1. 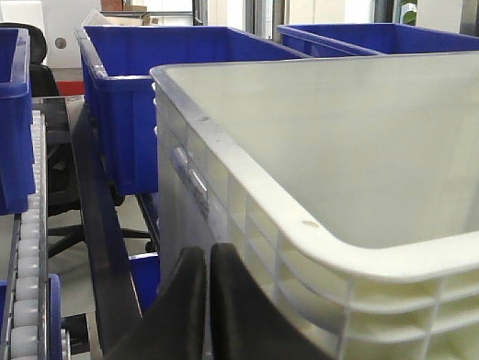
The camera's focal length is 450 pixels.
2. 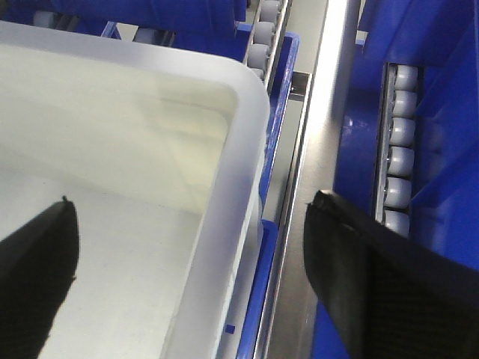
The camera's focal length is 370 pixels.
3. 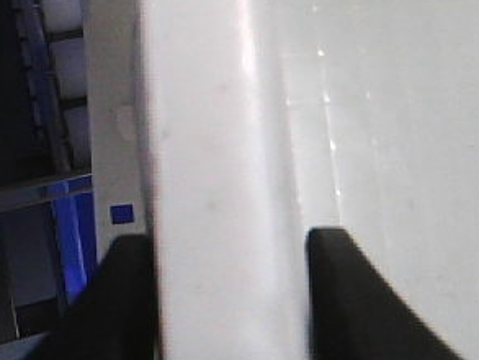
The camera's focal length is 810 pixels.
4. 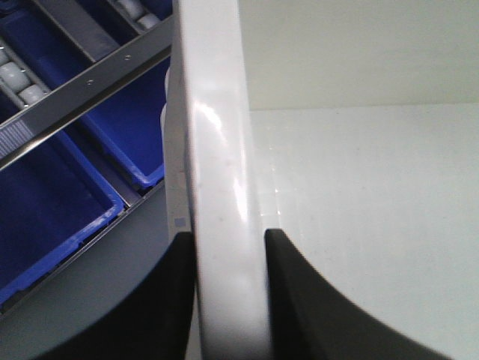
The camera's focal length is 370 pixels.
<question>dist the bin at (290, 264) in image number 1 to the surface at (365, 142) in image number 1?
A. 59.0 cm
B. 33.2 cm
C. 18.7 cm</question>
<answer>B. 33.2 cm</answer>
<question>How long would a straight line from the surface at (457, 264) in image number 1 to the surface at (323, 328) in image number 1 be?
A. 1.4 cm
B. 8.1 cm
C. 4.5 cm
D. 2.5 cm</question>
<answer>C. 4.5 cm</answer>
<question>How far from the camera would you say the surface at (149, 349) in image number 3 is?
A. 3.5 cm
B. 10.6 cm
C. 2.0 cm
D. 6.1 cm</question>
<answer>B. 10.6 cm</answer>
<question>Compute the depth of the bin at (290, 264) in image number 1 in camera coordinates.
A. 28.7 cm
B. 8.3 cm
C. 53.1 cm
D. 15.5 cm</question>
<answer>D. 15.5 cm</answer>
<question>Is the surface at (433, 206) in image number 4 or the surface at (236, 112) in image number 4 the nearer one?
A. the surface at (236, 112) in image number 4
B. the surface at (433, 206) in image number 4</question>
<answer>A. the surface at (236, 112) in image number 4</answer>
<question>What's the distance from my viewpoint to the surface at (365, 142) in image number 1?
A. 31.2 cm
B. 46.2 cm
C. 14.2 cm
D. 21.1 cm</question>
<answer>B. 46.2 cm</answer>
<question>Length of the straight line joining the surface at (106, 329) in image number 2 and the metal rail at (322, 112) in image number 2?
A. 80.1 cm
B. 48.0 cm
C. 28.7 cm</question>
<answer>C. 28.7 cm</answer>
